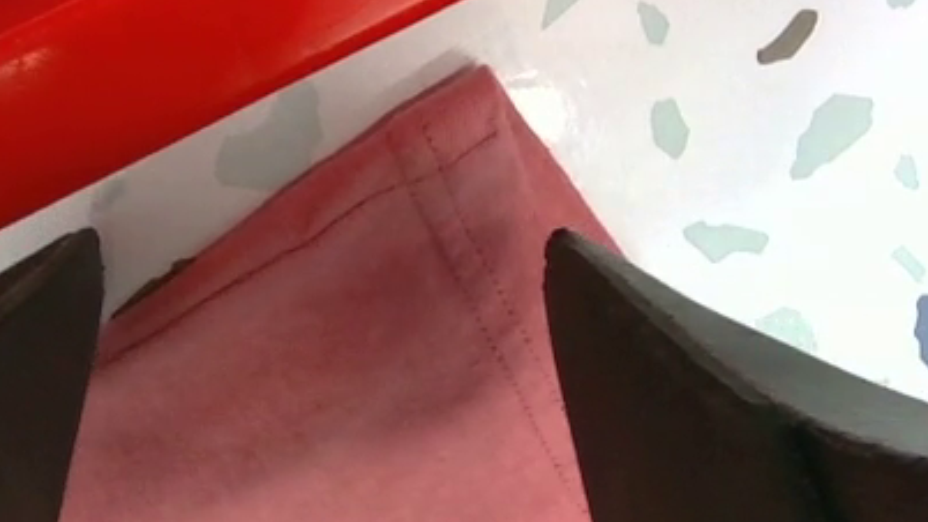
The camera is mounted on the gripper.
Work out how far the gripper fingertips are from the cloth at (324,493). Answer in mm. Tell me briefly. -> From the end effector fingertips to the cloth at (324,493) it is 51 mm.
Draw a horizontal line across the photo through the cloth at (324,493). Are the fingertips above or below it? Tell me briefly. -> The fingertips appear above the cloth at (324,493) in the photo.
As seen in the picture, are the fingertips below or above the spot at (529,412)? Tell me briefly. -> In the picture, the fingertips are above the spot at (529,412).
